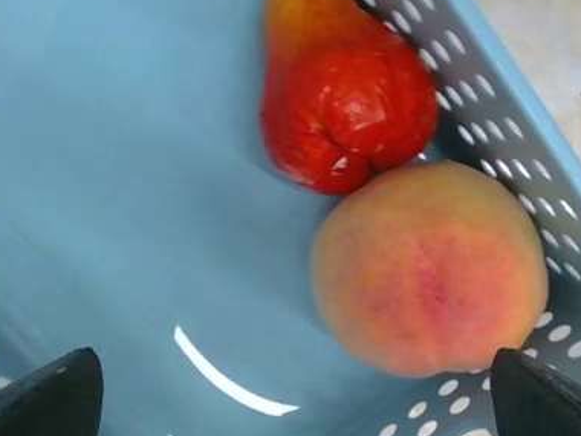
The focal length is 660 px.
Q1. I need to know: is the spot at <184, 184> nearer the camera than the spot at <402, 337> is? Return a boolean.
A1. False

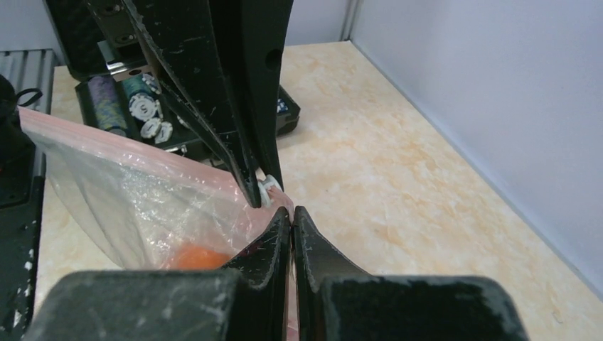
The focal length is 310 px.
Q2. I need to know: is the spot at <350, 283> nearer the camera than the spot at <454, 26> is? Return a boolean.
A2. True

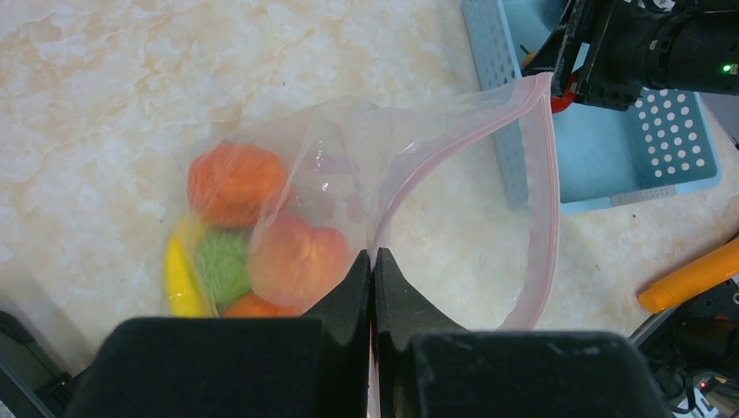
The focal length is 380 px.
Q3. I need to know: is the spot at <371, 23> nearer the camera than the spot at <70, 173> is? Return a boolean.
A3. False

